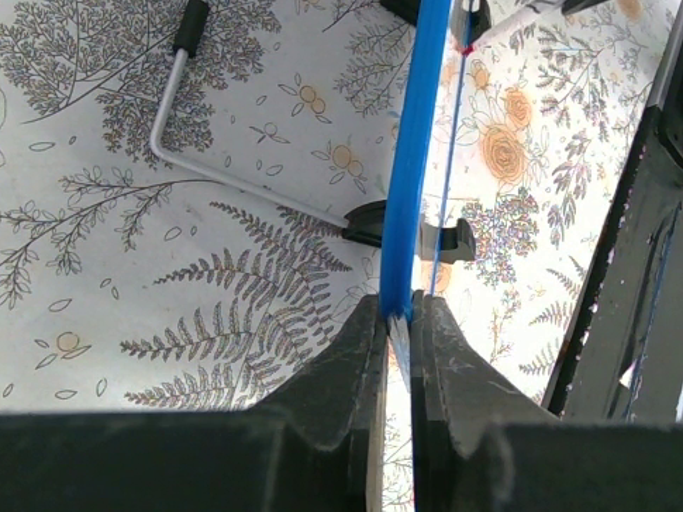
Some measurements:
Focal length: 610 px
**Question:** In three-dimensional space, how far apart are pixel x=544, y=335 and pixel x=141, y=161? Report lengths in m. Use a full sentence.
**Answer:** The direct distance between pixel x=544, y=335 and pixel x=141, y=161 works out to 0.263 m.

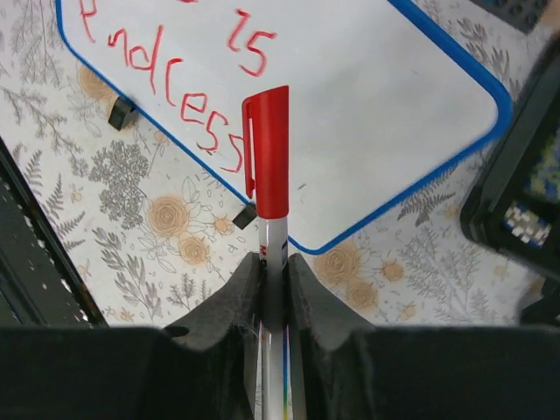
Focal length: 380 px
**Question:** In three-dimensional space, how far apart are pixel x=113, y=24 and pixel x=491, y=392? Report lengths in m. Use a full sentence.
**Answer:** The direct distance between pixel x=113, y=24 and pixel x=491, y=392 works out to 0.331 m.

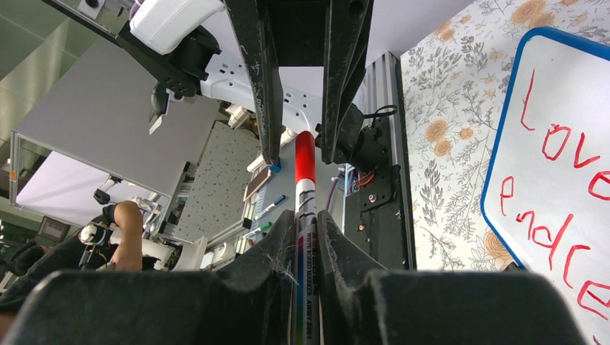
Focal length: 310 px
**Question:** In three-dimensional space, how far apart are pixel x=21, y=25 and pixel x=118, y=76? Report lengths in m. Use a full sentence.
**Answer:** The direct distance between pixel x=21, y=25 and pixel x=118, y=76 works out to 1.755 m.

